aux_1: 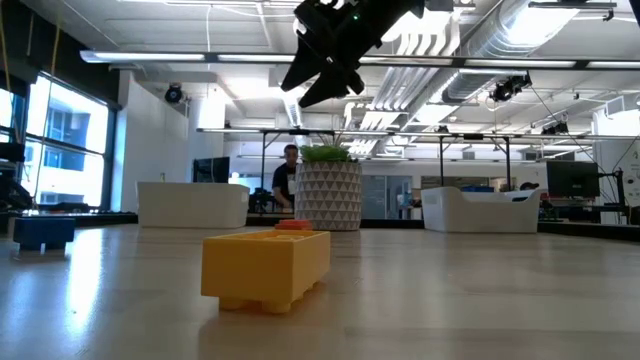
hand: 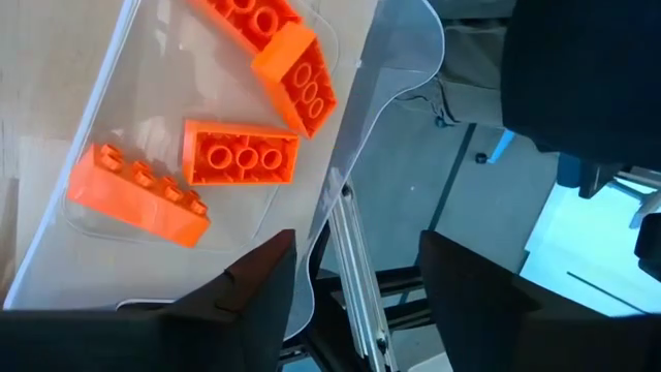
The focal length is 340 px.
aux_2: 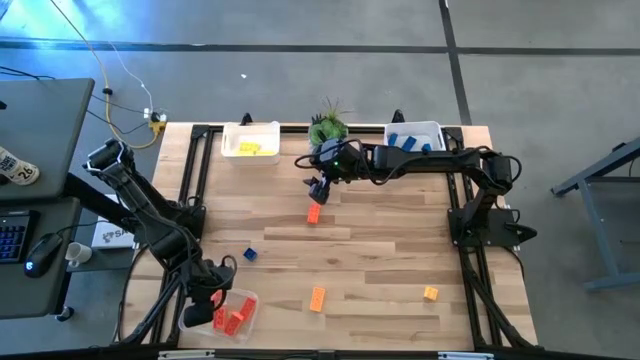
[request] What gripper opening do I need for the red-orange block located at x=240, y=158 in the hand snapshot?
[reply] about 34 millimetres
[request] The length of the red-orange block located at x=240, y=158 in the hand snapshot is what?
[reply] about 65 millimetres
